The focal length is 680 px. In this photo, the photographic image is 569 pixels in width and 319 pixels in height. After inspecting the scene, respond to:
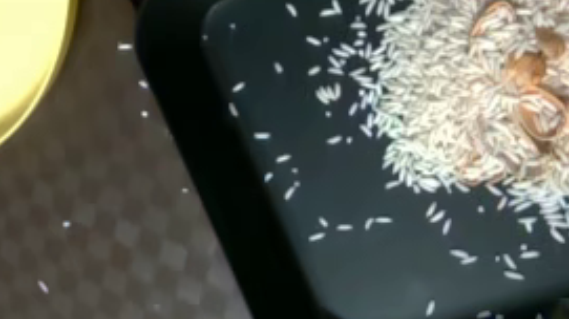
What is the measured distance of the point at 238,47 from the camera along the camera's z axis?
0.283 m

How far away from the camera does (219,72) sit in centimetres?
28.8

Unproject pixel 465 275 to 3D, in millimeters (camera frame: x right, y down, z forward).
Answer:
(67, 43, 273)

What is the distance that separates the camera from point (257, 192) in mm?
290

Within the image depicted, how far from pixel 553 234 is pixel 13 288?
252mm

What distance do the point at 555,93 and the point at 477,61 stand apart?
0.028 metres

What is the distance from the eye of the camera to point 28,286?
339 millimetres

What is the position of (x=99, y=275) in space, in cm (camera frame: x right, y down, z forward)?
(-9.0, 5.6, 32.4)

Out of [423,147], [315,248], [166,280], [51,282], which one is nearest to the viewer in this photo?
[423,147]

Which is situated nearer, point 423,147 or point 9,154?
point 423,147

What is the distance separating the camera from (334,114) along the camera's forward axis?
0.905 feet

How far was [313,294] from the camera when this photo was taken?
0.293 meters

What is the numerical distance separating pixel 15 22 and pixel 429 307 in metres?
0.225

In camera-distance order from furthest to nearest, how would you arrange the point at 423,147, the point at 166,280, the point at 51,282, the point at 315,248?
the point at 51,282, the point at 166,280, the point at 315,248, the point at 423,147

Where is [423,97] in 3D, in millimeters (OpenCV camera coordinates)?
(51, -24, 264)

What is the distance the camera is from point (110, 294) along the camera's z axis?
0.324 m

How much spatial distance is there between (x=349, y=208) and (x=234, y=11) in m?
0.093

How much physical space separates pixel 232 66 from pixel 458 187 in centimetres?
10.2

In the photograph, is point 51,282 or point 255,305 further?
point 51,282

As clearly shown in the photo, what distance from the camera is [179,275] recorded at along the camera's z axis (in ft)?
1.018

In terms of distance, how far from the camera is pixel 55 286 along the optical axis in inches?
13.15

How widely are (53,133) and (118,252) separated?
66 mm

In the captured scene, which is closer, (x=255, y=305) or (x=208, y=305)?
(x=255, y=305)
